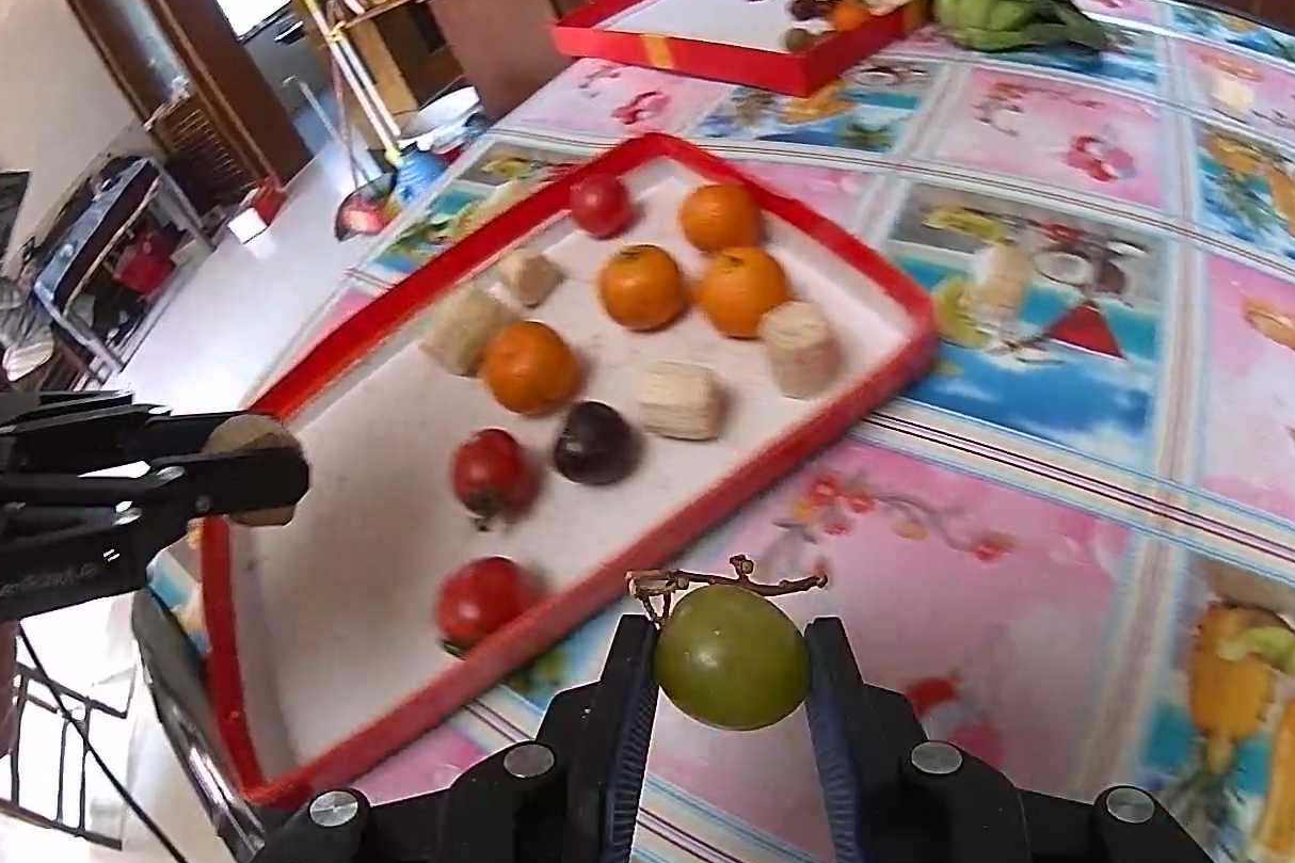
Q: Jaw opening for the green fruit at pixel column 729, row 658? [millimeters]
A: 27 millimeters
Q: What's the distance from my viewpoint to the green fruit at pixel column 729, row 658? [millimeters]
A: 106 millimeters
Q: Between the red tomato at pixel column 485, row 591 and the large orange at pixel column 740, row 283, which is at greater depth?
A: The large orange
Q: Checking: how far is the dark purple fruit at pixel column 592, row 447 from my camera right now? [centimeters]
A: 21.2 centimeters
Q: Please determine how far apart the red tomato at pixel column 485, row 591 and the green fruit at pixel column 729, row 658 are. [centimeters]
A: 10.9 centimeters
